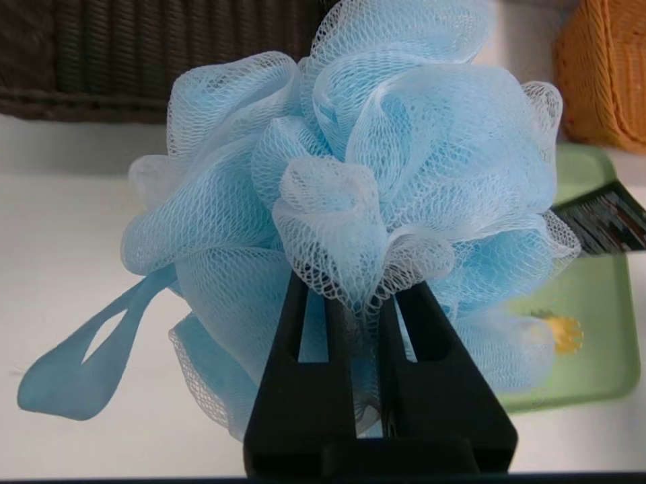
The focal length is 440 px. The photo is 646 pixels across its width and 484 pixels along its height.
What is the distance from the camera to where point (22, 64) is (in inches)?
12.15

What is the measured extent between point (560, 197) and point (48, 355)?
0.502 metres

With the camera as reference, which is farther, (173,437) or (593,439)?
(593,439)

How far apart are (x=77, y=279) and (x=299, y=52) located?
0.889ft

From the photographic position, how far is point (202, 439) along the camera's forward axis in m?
0.344

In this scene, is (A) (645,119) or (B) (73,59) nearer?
(B) (73,59)

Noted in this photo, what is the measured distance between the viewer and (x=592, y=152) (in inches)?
19.04

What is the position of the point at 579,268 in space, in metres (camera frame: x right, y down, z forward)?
(0.271, 0.028, 0.460)

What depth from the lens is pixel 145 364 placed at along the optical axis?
1.116ft

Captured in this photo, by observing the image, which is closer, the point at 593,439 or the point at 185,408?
the point at 185,408

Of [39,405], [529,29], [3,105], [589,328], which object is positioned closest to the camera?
[3,105]

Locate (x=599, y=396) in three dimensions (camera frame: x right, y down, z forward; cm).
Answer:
(28.3, 15.8, 44.5)

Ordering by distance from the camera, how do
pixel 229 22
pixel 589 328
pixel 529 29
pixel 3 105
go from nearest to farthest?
1. pixel 3 105
2. pixel 229 22
3. pixel 589 328
4. pixel 529 29

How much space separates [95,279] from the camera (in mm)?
340

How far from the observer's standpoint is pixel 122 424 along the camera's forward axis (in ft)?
1.083

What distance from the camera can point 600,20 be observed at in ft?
1.322

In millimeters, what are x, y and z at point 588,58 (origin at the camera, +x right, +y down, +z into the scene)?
(254, -176, 417)

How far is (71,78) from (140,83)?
0.173ft

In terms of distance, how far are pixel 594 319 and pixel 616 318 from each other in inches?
1.13

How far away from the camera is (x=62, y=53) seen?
0.347 meters

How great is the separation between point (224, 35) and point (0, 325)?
0.298 metres

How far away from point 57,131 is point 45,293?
13.2 centimetres

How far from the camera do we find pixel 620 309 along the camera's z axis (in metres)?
0.466
